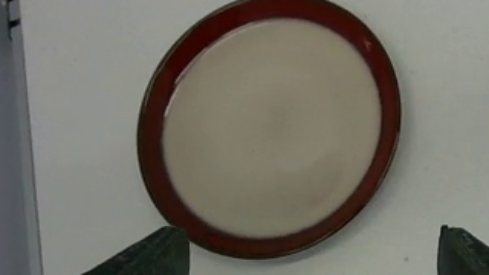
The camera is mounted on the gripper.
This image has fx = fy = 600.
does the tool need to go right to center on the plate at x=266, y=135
no
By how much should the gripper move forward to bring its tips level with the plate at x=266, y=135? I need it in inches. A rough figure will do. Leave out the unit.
8
